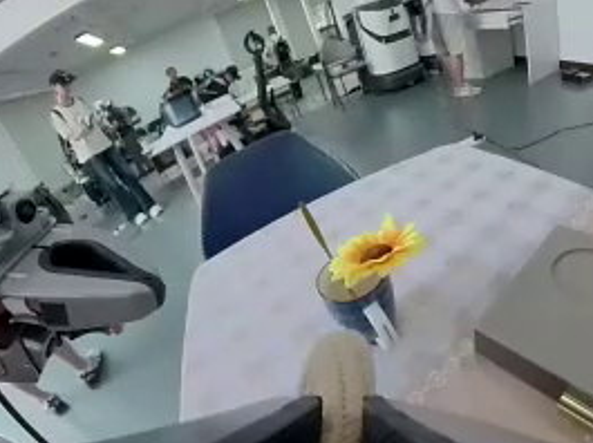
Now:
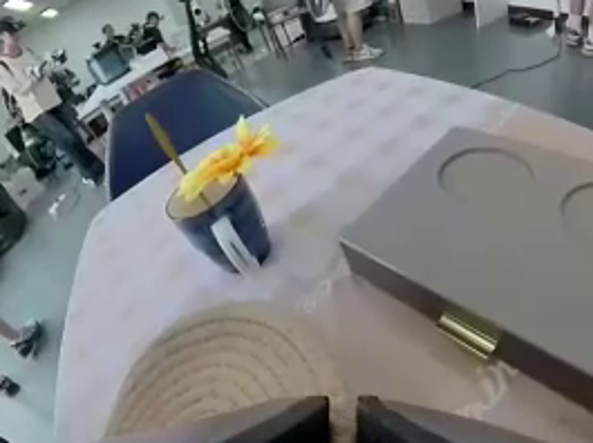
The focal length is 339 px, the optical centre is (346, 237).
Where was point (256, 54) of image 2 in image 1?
[310, 102]
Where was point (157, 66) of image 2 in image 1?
[228, 114]
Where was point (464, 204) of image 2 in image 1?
[575, 302]
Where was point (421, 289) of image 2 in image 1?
[547, 373]
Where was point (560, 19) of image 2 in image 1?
out of view
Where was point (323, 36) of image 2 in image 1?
[379, 89]
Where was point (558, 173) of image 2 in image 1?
out of view
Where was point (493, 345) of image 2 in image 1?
out of view
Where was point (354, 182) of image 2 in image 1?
[463, 265]
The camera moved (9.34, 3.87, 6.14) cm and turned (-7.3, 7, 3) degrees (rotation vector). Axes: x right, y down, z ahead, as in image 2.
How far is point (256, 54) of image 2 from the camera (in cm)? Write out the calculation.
Same point in image 1: (310, 102)
Lens distortion: too large to triangulate
Depth by eye: about 422.4 cm
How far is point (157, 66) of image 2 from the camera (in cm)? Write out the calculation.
Same point in image 1: (228, 114)
Lens distortion: too large to triangulate
Depth by eye: about 168.1 cm
